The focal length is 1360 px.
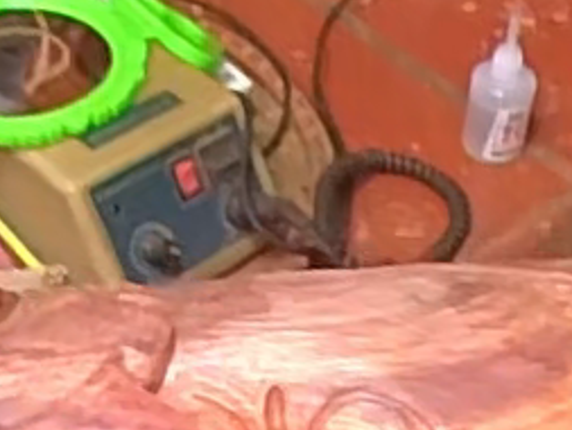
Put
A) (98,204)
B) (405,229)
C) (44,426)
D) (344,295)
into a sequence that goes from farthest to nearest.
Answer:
1. (405,229)
2. (98,204)
3. (344,295)
4. (44,426)

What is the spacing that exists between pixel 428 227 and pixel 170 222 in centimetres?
15.1

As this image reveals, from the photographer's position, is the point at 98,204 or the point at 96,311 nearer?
the point at 96,311

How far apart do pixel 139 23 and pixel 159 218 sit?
113mm

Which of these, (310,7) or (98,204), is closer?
(98,204)

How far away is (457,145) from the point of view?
778 mm

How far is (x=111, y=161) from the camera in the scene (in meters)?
0.642

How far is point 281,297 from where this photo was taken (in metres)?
0.247

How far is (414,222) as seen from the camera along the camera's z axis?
2.400ft

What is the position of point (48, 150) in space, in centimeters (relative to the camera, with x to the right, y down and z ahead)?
(-11.2, -3.0, 64.2)

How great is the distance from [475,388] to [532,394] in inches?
0.43

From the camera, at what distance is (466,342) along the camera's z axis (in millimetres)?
243

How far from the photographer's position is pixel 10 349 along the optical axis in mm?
238

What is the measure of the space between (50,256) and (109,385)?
1.465ft

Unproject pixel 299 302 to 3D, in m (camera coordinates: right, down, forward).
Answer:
(0.002, 0.016, 0.247)

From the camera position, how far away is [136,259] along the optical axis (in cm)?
64.5

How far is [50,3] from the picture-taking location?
72.0 cm

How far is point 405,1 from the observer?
89.7 centimetres

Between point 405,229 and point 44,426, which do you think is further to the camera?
point 405,229

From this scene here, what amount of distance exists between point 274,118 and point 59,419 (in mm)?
560

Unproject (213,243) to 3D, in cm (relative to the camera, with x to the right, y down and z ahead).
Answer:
(-3.6, 1.4, 67.3)

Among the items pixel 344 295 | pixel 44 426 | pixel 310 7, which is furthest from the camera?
pixel 310 7

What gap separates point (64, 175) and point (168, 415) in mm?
418
